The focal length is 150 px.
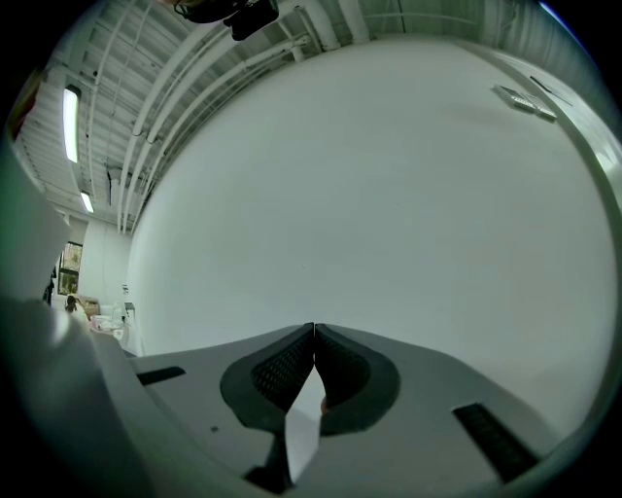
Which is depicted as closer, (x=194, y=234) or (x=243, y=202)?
(x=243, y=202)

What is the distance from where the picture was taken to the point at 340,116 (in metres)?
0.214

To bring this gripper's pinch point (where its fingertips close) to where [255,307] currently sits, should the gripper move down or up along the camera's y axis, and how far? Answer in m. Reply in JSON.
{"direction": "down", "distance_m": 0.030}

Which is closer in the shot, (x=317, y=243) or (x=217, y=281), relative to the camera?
(x=317, y=243)

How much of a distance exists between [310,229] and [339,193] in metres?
0.059

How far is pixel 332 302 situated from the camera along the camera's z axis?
14.9 cm

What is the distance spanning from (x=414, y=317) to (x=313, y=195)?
0.183m

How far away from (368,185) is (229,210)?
0.256 m

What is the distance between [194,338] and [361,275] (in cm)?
36.7

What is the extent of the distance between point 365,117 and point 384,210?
0.614 feet

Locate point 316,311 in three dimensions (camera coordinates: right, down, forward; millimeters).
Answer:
(5, 70, 154)

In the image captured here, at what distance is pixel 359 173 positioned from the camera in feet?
0.563

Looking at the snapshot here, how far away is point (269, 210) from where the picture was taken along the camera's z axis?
21.8 cm

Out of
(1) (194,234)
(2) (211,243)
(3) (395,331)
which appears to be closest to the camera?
(3) (395,331)

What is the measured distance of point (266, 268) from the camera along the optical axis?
0.636ft

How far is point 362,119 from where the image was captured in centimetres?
19.3

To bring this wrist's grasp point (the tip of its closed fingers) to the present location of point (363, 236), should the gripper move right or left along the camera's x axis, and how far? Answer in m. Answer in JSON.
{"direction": "right", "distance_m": 0.063}

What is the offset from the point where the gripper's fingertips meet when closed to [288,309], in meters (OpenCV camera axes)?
(-0.021, 0.021, 0.061)

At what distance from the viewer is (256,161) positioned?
27.5 cm

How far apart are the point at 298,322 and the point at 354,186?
17.7 centimetres

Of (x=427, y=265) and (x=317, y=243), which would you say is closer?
(x=427, y=265)

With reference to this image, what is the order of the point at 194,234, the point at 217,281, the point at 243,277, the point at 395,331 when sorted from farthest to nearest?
the point at 194,234 > the point at 217,281 > the point at 243,277 > the point at 395,331

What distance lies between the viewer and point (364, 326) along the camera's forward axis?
0.431 feet

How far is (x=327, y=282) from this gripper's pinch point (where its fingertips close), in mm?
58

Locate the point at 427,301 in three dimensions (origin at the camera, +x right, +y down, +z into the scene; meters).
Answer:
(0.109, 0.050, 0.114)

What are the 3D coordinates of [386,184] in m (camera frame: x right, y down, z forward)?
(0.088, -0.076, 0.154)

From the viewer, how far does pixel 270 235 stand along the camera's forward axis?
205 mm
